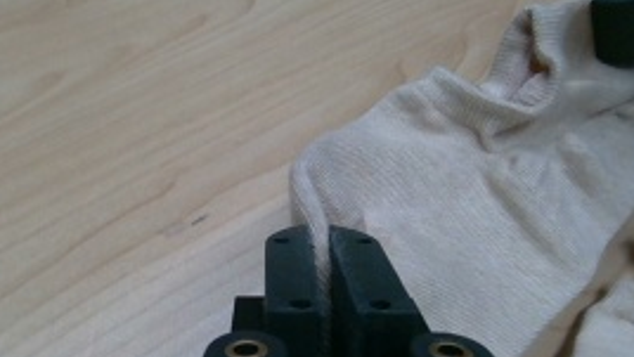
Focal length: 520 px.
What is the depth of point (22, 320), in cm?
16.1
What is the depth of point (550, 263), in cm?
14.6
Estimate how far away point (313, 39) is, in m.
0.267
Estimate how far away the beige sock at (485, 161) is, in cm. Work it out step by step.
Actual span ~ 8.0 cm
Edge pixels: (395, 93), (603, 250)
Span in the image = sqrt((603 - 395)**2 + (250 - 93)**2) = 261 px
Distance from the camera = focal length * actual span / span in the image = 520 * 8.0 / 261 = 15.9 cm
